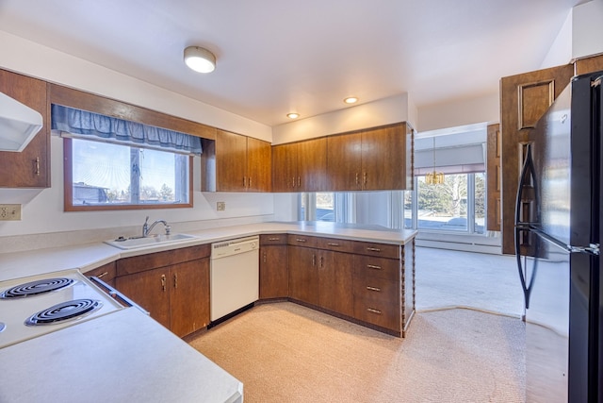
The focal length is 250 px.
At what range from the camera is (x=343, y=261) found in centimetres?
260

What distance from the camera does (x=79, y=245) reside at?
2037mm

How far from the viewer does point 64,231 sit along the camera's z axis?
6.66 ft

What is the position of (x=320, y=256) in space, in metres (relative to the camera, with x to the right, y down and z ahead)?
(0.22, 0.61, 2.76)

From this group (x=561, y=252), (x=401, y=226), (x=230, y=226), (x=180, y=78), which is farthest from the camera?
(x=401, y=226)

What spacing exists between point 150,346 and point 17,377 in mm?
269

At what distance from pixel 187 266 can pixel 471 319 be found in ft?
9.71

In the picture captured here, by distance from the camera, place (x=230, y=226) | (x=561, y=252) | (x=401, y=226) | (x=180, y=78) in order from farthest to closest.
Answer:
(x=401, y=226), (x=230, y=226), (x=180, y=78), (x=561, y=252)

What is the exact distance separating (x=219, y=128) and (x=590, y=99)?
9.63 ft

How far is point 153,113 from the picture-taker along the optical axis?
2367 millimetres

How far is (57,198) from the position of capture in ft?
6.57

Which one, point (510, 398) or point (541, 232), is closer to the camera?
point (541, 232)

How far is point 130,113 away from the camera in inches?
87.0

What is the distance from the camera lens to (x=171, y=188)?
281cm

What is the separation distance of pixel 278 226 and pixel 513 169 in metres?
2.42

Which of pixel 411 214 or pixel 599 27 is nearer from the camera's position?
pixel 599 27

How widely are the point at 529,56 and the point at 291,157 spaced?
253cm

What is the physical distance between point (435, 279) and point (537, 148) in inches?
125

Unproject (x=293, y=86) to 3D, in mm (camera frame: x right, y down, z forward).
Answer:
(-78, -1124, 2414)

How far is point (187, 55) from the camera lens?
5.84 feet

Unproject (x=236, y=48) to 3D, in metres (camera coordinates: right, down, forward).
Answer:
(-0.47, -1.11, 1.79)

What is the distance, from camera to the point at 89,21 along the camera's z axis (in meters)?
1.50
